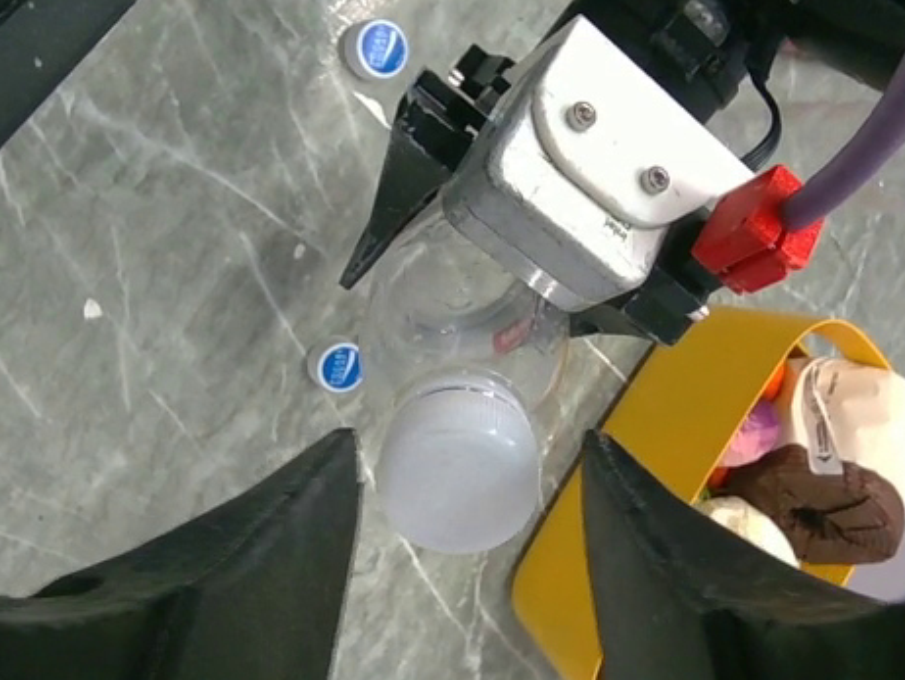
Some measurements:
<question>If the blue cap seen at (339, 365) and the whitish cap seen at (457, 461) swapped places, would the blue cap seen at (339, 365) end up closer to the camera than it is now?
A. no
B. yes</question>
<answer>B</answer>
<question>Which direction, right or left, do you sweep the blue cap seen at (339, 365) to get it farther from the gripper, as the camera sees it?
A. right
B. left</question>
<answer>B</answer>
<question>With only the camera's flash lighting them and equally reflective surfaces, which should I tell someone will look dimmer, the whitish cap seen at (457, 461) or the blue cap seen at (339, 365)?
A. the whitish cap
B. the blue cap</question>
<answer>B</answer>
